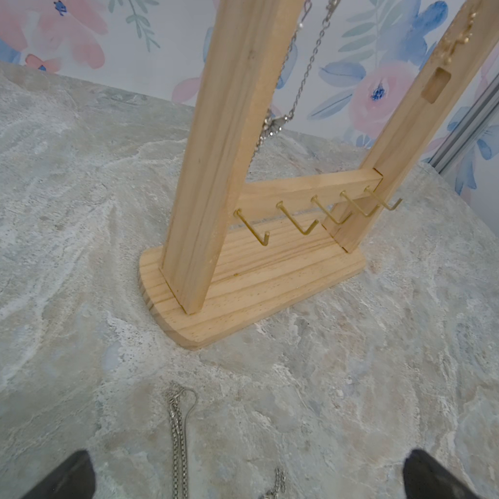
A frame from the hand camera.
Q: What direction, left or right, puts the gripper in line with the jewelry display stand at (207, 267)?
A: left
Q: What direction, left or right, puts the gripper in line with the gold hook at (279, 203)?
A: right
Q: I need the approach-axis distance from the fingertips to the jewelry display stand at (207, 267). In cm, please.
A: 12.9 centimeters
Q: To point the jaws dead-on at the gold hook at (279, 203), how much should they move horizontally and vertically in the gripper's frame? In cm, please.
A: right: 2.0 centimeters, up: 2.6 centimeters
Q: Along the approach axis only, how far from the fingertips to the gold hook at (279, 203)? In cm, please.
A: 17.4 centimeters
